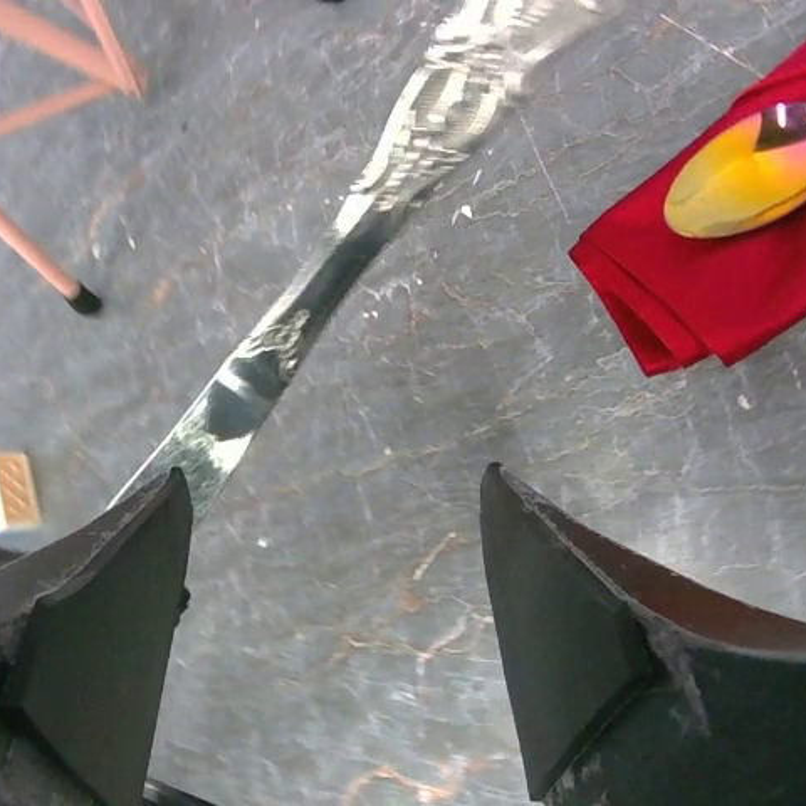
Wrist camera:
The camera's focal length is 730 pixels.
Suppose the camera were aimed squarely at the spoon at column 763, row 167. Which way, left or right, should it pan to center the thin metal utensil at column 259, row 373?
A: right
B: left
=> B
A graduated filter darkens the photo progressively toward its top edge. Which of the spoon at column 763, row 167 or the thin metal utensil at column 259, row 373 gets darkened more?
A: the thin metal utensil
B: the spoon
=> B
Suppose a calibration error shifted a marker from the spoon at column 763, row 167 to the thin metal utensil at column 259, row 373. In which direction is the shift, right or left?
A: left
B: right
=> A
